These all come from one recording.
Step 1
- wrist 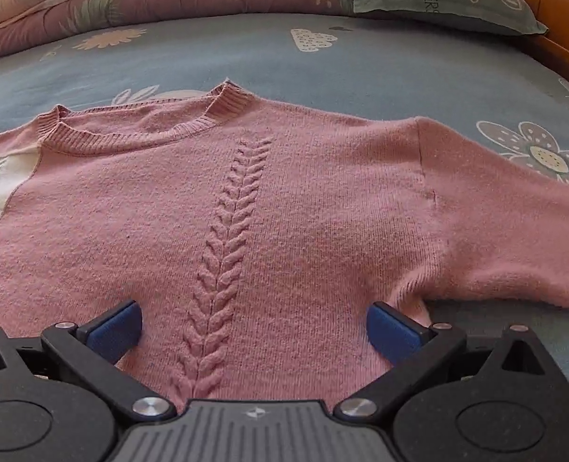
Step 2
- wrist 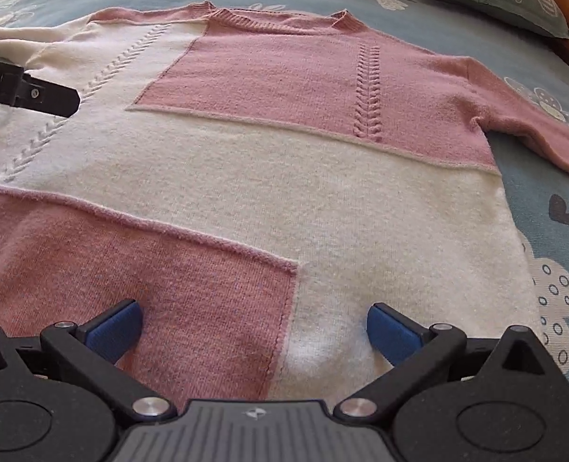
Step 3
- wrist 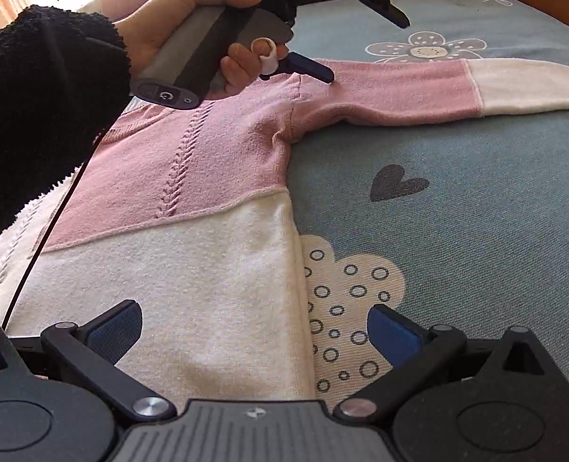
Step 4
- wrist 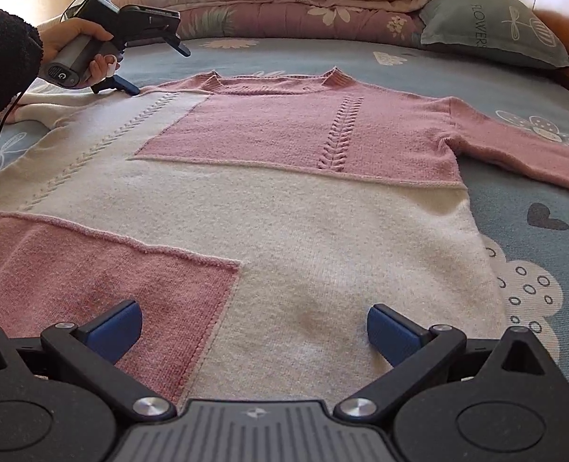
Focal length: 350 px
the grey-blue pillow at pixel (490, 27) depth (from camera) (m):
0.636
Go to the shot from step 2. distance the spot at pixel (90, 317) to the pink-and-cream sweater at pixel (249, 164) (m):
0.122
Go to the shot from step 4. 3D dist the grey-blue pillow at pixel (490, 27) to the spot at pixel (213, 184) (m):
0.817
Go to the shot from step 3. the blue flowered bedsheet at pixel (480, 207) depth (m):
0.201
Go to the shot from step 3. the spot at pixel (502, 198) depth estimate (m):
0.198
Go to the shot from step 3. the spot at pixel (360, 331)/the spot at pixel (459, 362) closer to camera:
spot at pixel (459, 362)
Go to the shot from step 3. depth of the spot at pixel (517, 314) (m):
0.151
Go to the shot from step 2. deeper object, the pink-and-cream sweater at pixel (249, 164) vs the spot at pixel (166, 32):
spot at pixel (166, 32)
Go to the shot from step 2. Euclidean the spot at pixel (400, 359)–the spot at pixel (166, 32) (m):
0.392
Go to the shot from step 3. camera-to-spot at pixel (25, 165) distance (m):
0.142
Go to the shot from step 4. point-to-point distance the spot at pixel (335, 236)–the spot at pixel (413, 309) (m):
0.065
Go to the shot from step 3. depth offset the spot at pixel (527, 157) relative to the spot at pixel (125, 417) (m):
0.158
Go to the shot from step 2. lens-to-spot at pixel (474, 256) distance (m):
0.181
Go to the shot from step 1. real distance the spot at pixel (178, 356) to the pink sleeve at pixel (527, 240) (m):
0.199
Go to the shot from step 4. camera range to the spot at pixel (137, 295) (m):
0.166
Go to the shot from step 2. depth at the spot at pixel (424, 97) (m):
0.276
